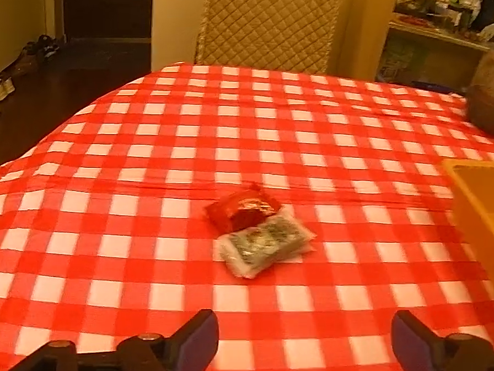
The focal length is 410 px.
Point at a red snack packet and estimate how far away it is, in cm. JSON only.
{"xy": [248, 208], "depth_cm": 38.7}
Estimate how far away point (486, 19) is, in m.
1.214
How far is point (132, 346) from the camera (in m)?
0.092
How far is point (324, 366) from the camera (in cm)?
30.4
